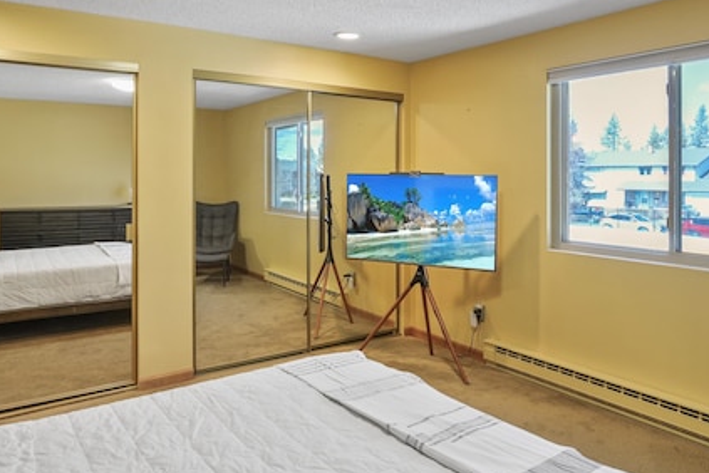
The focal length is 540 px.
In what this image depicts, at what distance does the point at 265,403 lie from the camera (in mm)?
2050

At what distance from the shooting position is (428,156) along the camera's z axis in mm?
4714

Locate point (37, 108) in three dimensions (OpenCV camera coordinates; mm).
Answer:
(-1949, -791, 3208)

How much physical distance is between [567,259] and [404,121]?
6.31 feet

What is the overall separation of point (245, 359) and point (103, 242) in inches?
53.7

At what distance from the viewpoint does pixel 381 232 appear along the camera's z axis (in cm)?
414

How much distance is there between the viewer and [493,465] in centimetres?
162

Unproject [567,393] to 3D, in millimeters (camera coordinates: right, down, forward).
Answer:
(1399, 1021, 3675)

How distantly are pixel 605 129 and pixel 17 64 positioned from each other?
371 centimetres

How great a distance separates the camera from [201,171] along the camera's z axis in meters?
3.80

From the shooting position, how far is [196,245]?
3.84 m

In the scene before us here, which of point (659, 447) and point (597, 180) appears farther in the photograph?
point (597, 180)

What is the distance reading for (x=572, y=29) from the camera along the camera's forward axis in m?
3.55

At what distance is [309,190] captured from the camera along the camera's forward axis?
14.3 ft

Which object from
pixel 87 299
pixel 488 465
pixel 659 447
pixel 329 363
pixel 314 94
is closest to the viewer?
pixel 488 465

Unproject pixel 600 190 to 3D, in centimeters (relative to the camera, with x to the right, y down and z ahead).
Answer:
(165, -32, 364)

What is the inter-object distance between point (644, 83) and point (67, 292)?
3.92 metres

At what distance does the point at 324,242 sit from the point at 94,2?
2367 millimetres

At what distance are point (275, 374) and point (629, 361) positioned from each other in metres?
2.28

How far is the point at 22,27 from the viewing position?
307 centimetres

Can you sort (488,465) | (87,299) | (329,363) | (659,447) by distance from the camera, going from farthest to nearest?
(87,299), (659,447), (329,363), (488,465)

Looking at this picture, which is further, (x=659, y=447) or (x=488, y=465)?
(x=659, y=447)

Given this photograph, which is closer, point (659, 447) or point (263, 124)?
point (659, 447)
